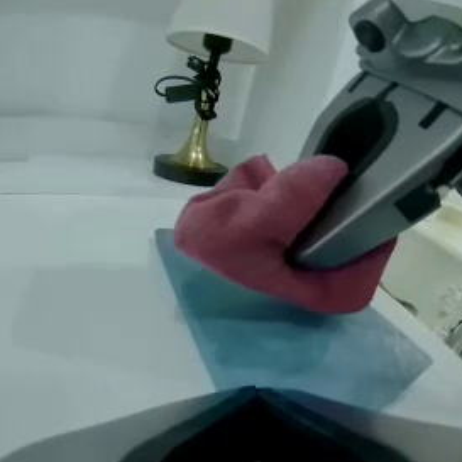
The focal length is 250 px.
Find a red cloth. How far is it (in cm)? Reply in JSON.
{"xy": [239, 229], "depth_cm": 10.4}
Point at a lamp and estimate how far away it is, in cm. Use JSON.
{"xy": [231, 33], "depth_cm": 26.0}
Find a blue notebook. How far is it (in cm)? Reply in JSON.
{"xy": [253, 339], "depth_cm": 15.0}
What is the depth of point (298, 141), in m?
0.386
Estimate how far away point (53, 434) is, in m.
0.075
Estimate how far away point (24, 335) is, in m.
0.107
